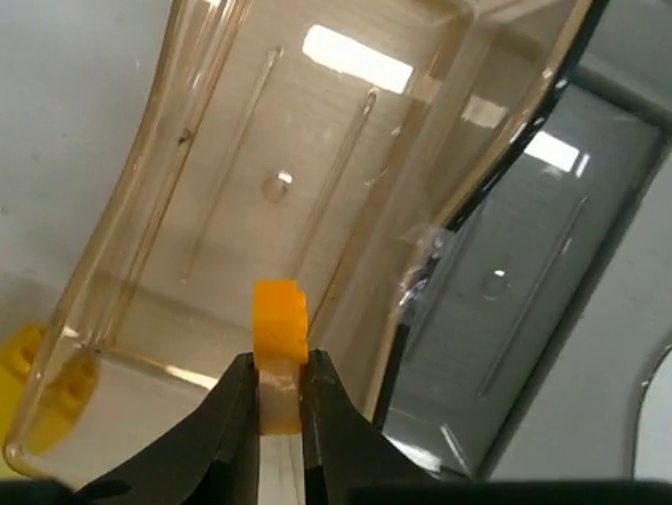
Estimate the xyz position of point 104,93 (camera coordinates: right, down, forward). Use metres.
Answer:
(-0.069, -0.047, 0.186)

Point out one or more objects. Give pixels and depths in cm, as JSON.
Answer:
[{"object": "grey box", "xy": [543, 247], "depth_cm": 21.6}, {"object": "small orange lego", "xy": [277, 316], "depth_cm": 13.5}, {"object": "amber box", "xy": [328, 139], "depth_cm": 19.9}]

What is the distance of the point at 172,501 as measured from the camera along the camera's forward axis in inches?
2.58

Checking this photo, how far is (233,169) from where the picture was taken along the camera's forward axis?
196mm

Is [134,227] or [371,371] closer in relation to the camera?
[371,371]

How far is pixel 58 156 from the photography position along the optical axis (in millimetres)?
188

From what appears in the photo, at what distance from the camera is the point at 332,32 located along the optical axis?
0.630 ft

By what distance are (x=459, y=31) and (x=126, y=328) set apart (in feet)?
0.461

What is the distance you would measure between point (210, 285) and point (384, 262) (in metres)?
0.057

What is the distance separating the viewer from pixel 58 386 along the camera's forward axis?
0.178 m

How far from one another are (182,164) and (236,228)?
2.6cm

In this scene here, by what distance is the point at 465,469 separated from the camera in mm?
231

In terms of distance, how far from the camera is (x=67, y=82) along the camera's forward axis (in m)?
0.184

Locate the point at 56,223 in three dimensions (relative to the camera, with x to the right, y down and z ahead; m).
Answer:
(-0.087, -0.009, 0.193)

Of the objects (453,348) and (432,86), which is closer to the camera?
(432,86)

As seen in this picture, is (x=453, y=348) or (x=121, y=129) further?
(x=453, y=348)

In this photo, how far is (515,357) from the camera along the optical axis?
0.733 ft

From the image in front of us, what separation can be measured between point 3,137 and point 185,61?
59mm
